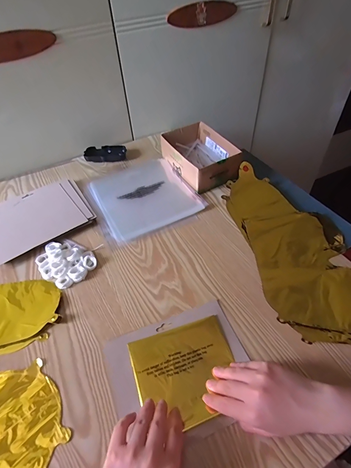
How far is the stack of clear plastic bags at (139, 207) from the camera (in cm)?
65.1
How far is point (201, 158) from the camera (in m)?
0.658
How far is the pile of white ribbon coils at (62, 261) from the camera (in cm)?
51.9
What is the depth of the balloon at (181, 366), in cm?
39.8
